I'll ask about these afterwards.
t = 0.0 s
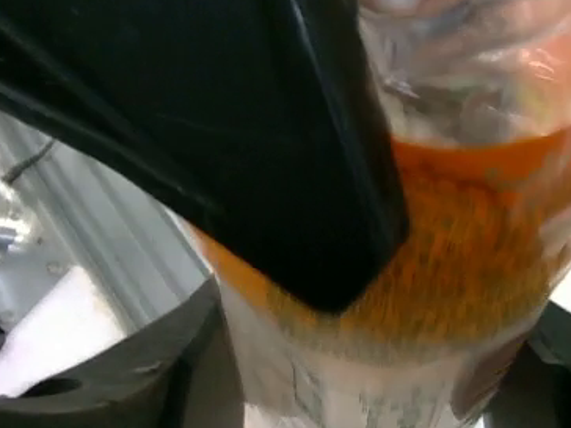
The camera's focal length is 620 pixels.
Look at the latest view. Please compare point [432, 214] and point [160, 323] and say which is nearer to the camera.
point [432, 214]
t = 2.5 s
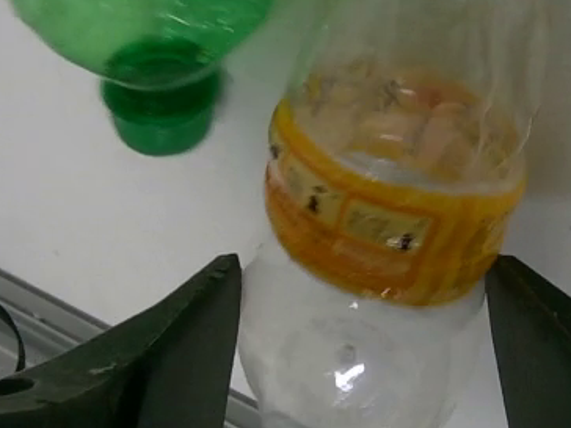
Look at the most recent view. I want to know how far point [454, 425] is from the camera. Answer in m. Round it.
0.22 m
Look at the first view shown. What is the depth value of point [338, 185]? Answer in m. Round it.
0.06 m
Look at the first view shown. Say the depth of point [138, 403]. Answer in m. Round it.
0.07 m
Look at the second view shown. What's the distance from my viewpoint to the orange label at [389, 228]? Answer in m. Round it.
0.11 m
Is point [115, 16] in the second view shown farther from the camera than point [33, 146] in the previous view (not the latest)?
nope
